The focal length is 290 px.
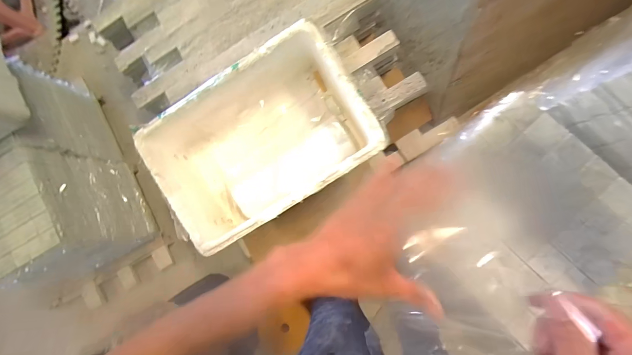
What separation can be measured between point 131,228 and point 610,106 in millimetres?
1124

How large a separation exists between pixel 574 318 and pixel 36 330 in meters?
1.247

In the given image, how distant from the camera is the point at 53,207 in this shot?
67.5cm

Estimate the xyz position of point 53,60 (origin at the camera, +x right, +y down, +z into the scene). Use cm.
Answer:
(-92.2, -41.2, 101.4)

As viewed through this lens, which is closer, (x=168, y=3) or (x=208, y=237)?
(x=208, y=237)

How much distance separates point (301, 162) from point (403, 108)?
399mm

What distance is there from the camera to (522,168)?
1.533 feet

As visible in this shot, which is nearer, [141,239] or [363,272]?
[363,272]

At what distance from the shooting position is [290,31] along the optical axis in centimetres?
60.8

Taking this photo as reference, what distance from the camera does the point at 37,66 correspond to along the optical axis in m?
0.965

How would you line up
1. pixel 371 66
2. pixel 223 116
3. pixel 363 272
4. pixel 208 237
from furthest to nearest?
pixel 371 66, pixel 223 116, pixel 208 237, pixel 363 272

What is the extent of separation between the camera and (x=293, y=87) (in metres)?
0.778

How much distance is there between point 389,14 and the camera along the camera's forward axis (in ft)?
3.411

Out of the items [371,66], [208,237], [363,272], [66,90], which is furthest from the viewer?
[66,90]

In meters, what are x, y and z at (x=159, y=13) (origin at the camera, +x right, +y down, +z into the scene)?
(-0.443, -0.464, 0.816)

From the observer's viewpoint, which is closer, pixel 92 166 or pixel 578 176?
pixel 578 176

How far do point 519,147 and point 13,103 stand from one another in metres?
1.073

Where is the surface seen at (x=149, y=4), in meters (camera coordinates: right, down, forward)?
(-0.472, -0.493, 0.819)

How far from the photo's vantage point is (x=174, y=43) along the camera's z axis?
2.612ft

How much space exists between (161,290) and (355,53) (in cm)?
101.9

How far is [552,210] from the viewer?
0.458 meters

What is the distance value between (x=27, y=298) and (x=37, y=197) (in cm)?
27.3

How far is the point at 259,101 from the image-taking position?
76.7 cm
